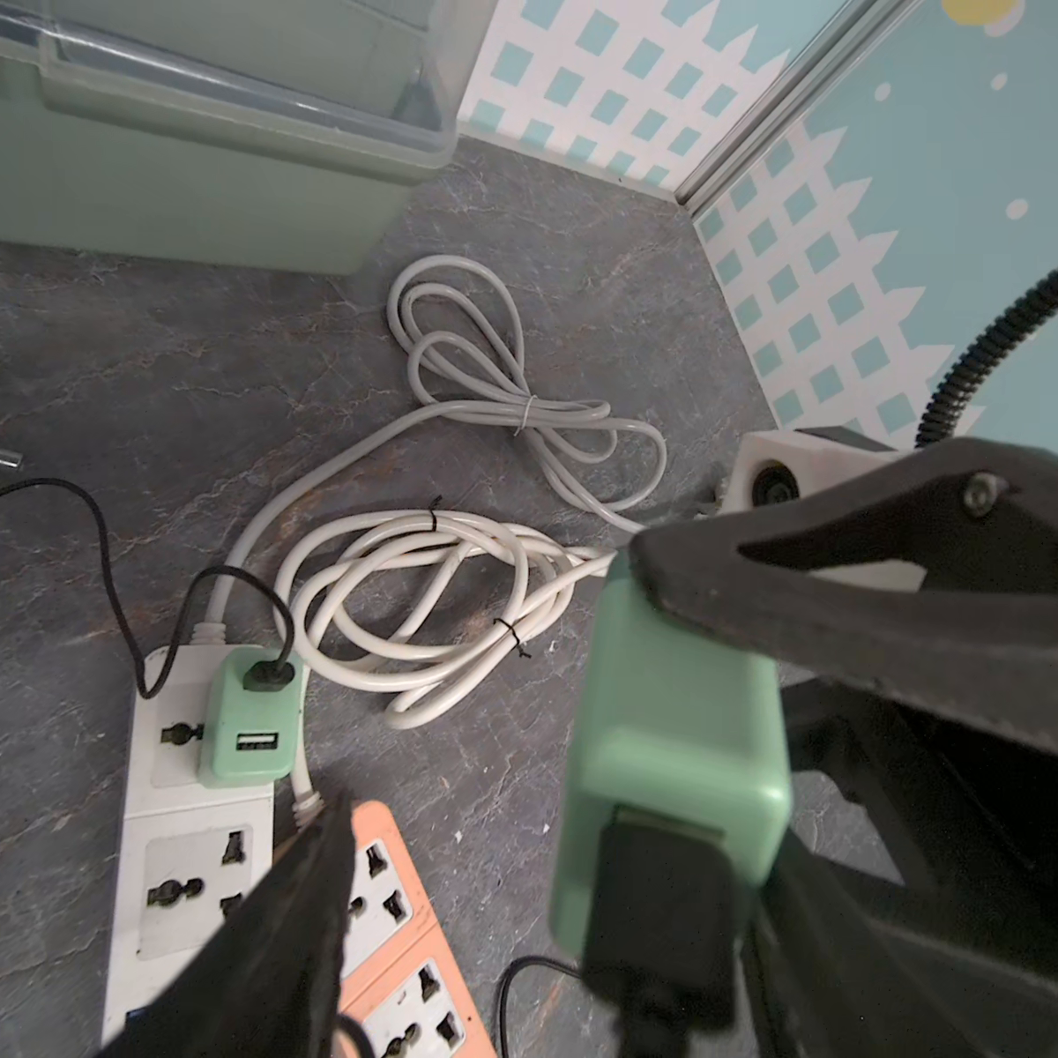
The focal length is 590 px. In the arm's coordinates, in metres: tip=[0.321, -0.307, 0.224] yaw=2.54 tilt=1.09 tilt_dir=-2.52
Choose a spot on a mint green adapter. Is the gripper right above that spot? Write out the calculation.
Mint green adapter: at (675, 755)
Going straight down, the gripper lands at: (268, 861)
Error right in the image ≈ -0.002 m
Error up in the image ≈ 0.008 m
Image right, in the arm's axes = (cos(yaw), sin(yaw)) = (cos(2.54), sin(2.54)) = (-0.824, 0.566)
Image up, in the arm's axes = (-sin(yaw), cos(yaw)) = (-0.566, -0.824)
Move = error right × image right + error up × image up = -0.002 × (-0.824, 0.566) + 0.008 × (-0.566, -0.824) = (-0.003, -0.008) m
Goal = tip + move = (0.321, -0.307) + (-0.003, -0.008) = (0.318, -0.315) m
Distance to move = √((-0.003)² + (-0.008)²) = 0.009 m
Lined up (within 0.02 m)? 0.009 < 0.02, so yes
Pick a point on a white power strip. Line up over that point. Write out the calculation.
White power strip: at (193, 831)
Going straight down, the gripper lands at: (268, 861)
Error right in the image ≈ -0.034 m
Error up in the image ≈ 0.008 m
Image right, in the arm's axes = (cos(yaw), sin(yaw)) = (cos(2.54), sin(2.54)) = (-0.824, 0.566)
Image up, in the arm's axes = (-sin(yaw), cos(yaw)) = (-0.566, -0.824)
Move = error right × image right + error up × image up = -0.034 × (-0.824, 0.566) + 0.008 × (-0.566, -0.824) = (0.023, -0.026) m
Goal = tip + move = (0.321, -0.307) + (0.023, -0.026) = (0.344, -0.333) m
Distance to move = √(0.023² + (-0.026)²) = 0.035 m
Lined up before the move (within 0.02 m)? 0.035 ≥ 0.02, so no
